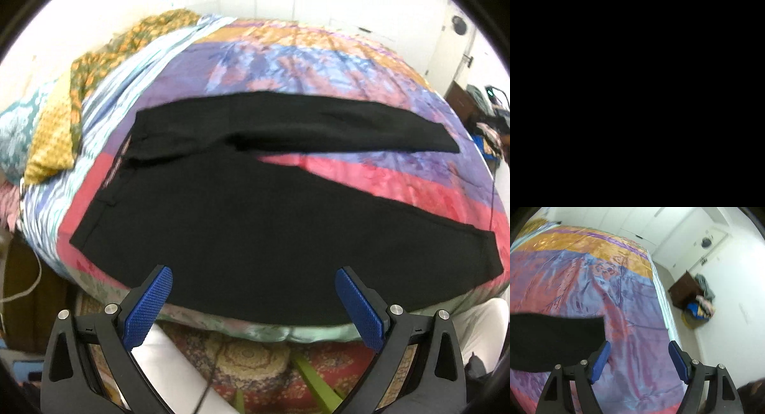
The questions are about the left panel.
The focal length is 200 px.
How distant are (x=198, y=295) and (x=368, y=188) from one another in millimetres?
286

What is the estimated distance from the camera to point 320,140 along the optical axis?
318 mm

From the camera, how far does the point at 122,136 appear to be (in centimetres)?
34.5

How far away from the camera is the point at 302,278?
204 millimetres

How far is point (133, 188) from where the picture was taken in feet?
0.875

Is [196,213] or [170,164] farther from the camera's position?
[170,164]

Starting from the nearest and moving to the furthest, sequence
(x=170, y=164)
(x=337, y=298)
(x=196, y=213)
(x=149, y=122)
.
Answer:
(x=337, y=298), (x=196, y=213), (x=170, y=164), (x=149, y=122)

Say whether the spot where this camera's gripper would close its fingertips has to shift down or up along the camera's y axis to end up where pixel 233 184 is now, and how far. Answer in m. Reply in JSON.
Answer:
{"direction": "up", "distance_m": 0.069}

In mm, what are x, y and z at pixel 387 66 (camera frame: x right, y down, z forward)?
(606, -653, 551)

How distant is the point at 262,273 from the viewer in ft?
0.687

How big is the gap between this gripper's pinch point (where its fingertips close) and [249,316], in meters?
0.101

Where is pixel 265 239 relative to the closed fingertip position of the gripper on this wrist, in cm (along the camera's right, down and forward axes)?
(1.5, -0.1, 9.6)

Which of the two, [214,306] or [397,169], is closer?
[214,306]

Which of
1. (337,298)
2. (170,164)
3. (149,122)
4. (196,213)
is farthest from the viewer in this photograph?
(149,122)

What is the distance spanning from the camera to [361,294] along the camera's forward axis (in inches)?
2.87

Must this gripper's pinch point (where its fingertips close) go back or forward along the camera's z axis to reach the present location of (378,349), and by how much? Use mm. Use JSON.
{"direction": "back", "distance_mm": 80}

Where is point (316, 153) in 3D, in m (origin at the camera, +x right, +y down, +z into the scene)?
(0.107, -0.097, 0.309)

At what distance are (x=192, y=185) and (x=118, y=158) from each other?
7.76 inches

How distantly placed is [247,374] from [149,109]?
2.725 ft

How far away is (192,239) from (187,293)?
64 mm

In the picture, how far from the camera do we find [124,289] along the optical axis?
0.721 feet

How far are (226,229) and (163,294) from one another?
14.6 cm

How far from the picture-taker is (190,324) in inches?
9.35

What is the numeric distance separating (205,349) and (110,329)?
26.03 inches

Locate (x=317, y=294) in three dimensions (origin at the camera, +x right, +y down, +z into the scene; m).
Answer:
(0.072, 0.093, 0.195)

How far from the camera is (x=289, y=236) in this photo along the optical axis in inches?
8.97

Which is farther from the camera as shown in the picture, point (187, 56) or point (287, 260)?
point (187, 56)
